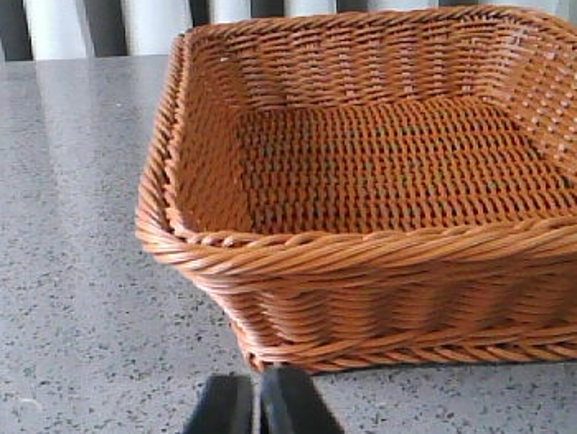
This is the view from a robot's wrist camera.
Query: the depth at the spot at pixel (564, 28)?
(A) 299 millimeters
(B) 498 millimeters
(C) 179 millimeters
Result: (B) 498 millimeters
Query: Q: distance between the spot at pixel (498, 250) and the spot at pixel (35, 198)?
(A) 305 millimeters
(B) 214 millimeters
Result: (A) 305 millimeters
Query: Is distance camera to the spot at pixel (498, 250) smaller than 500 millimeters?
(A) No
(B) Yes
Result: (B) Yes
